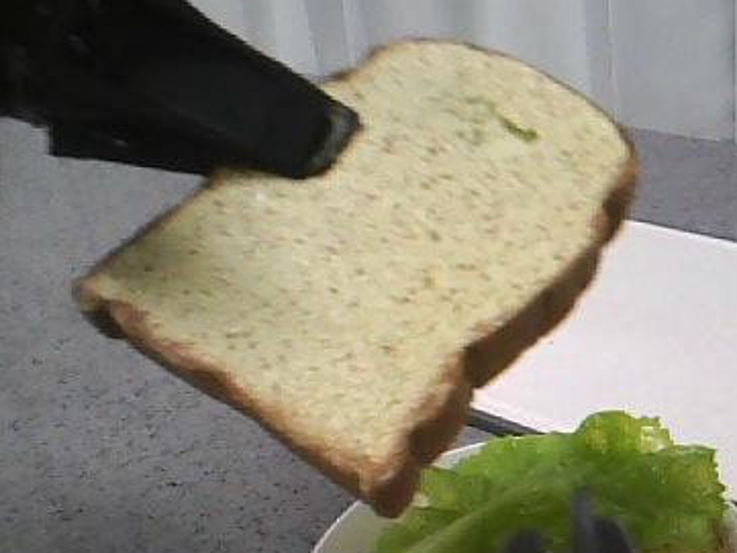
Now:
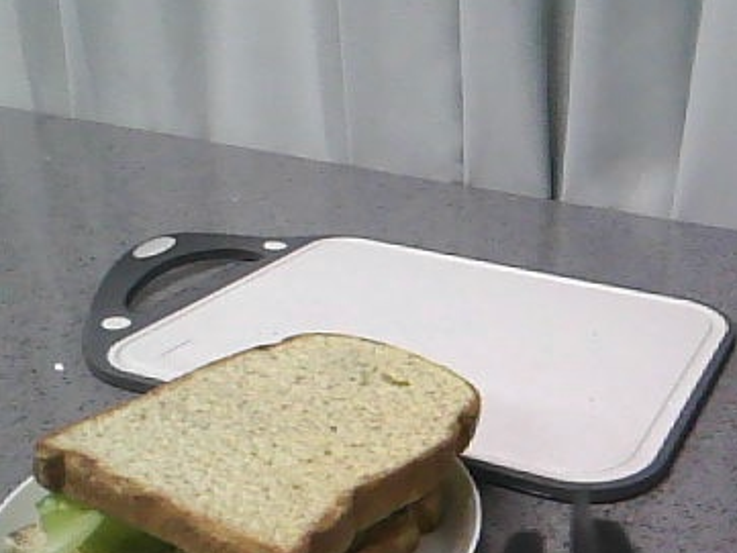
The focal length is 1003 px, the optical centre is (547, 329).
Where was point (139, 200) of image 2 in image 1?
hidden
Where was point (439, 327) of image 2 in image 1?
[717, 334]
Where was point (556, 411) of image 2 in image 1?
out of view
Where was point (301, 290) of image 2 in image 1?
hidden
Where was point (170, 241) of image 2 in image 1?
hidden
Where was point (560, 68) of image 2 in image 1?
out of view
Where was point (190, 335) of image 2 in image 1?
hidden
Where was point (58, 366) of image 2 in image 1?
hidden
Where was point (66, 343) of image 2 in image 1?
hidden
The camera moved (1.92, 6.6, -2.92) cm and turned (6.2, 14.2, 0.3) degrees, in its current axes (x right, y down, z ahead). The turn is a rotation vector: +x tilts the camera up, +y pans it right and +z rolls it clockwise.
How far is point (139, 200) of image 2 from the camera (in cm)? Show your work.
In image 1: hidden, so can't triangulate
Estimated depth ~ 79.5 cm
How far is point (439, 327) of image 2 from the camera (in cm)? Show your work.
In image 1: (717, 334)
Lens distortion: small
With the camera's turn undone = (717, 334) rotated by (-6.2, -14.2, -0.3) degrees = (467, 443)
Disparity in y = 443 - 327 = 116 px
Pixels from centre = 443 - 329 = 114 px
Depth = (focal length * move down - pixels from centre * move ahead) / disparity = (1003 * 6.6 - 114 * (-2.92)) / 116 = (6619.8 - (-332.88)) / 116 = 6952.68 / 116 = 59.9 cm
